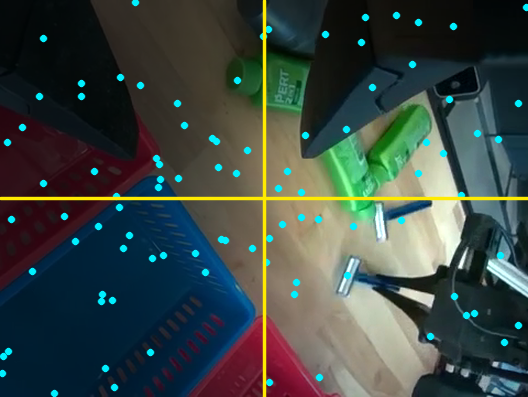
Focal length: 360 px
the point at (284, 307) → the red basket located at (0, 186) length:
23.3cm
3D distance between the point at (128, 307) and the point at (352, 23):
21.6cm
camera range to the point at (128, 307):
22.6cm
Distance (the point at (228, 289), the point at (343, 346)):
22.5cm
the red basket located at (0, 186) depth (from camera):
17.4cm
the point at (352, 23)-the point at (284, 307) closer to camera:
the point at (352, 23)
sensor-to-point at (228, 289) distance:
21.1cm
